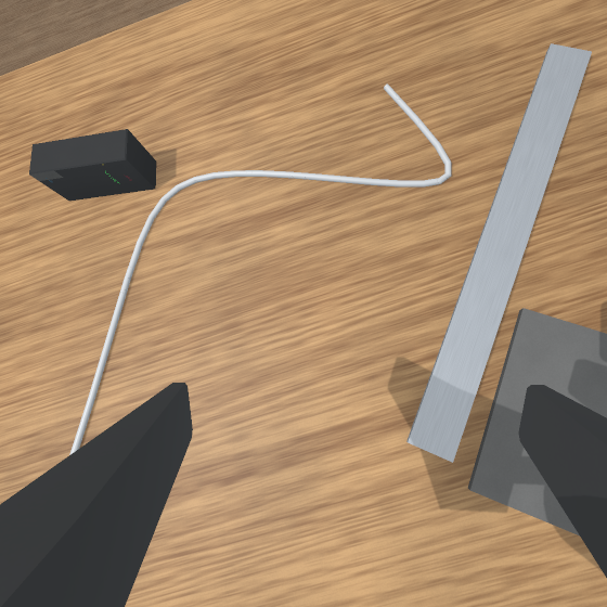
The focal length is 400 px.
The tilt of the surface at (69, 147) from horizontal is 0 deg.
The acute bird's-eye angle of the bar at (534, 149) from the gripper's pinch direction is 67 deg.
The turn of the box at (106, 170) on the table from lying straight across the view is 3 deg.
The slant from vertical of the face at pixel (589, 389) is 90 deg.
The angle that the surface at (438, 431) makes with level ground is 0 deg.
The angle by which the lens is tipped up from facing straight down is 16 deg.
